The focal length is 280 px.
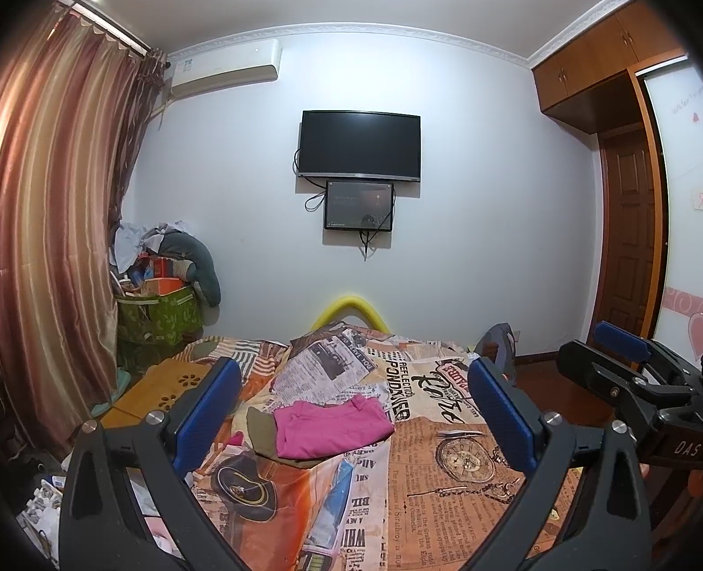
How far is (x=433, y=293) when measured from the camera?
1758 millimetres

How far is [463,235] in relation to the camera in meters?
1.686

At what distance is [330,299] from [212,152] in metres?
1.308

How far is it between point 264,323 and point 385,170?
1255 mm

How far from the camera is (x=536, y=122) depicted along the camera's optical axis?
59.38 inches

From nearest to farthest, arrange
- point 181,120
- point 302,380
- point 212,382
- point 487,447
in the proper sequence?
point 212,382
point 487,447
point 302,380
point 181,120

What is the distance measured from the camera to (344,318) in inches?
69.14

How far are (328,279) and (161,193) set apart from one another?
1.418 metres

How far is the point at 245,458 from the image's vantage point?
16.98 inches

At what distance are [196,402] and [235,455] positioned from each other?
0.482 m

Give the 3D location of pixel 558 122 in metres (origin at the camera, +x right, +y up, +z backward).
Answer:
(1.734, 1.363, -1.498)

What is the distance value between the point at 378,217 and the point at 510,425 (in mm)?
1571

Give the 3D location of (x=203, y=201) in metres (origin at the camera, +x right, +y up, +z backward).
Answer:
(-1.006, 0.565, -1.611)

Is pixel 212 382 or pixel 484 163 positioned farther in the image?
pixel 484 163

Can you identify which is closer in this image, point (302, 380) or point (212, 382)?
point (212, 382)

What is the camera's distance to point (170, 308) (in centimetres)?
131.0

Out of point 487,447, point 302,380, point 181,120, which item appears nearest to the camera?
point 487,447

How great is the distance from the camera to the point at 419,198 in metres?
1.635

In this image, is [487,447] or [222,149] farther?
[222,149]

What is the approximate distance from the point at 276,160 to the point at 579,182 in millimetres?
2415

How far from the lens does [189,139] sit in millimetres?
1518

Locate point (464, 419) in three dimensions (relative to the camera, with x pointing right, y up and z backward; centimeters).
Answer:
(28.0, -33.3, -58.2)

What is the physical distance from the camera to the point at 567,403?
1.272 m
